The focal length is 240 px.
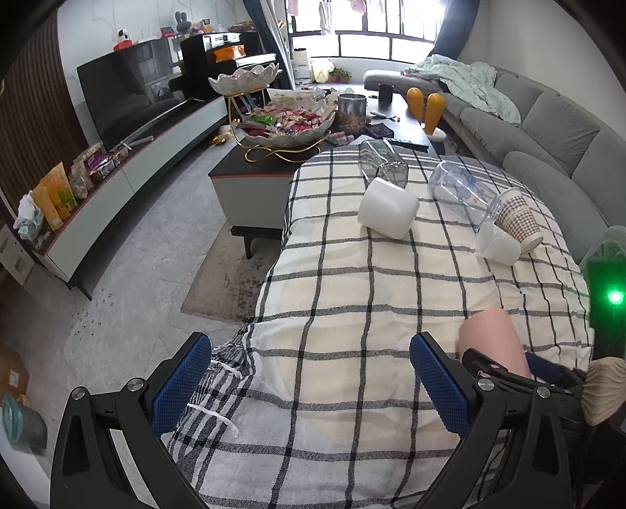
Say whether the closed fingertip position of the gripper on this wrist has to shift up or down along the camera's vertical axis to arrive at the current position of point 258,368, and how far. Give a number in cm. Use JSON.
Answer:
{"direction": "down", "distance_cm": 5.7}

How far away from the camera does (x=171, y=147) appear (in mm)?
1337

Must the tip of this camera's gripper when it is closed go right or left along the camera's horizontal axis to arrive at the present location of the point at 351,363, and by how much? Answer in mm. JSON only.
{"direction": "right", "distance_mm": 40}

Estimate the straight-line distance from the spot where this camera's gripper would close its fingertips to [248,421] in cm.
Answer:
11.9

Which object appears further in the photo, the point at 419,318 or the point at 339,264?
the point at 339,264

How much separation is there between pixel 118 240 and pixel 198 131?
1.08m

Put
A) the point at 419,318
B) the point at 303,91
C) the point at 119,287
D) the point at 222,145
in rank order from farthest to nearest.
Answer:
the point at 222,145, the point at 119,287, the point at 303,91, the point at 419,318

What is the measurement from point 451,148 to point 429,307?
1947 millimetres

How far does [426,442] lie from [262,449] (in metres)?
0.15

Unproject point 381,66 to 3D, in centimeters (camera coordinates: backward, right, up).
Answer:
(-315.9, 131.2, 367.3)

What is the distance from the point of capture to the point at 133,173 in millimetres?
1067

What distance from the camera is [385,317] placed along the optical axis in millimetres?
245

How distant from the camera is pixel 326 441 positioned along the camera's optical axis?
171 mm

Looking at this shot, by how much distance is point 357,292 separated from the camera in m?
0.27

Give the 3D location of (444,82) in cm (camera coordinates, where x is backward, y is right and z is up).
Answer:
(-150.2, 126.5, 173.0)

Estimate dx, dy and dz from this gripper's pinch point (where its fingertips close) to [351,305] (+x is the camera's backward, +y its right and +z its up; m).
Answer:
(-0.127, 0.045, -0.008)

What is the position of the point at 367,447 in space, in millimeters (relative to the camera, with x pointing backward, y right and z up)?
(-164, 50, -161)

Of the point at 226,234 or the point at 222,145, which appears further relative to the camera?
the point at 222,145

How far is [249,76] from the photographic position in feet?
1.46

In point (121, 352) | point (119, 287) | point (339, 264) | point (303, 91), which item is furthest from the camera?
point (119, 287)

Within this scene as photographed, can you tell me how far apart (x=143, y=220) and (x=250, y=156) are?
3.405 feet

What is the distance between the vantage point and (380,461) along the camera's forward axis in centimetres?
15.4

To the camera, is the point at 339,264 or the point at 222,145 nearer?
the point at 339,264

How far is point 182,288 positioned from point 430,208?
927mm

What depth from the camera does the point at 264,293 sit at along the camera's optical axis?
0.28 metres

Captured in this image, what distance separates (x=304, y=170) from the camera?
0.43 metres

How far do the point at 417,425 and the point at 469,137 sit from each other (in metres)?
1.78
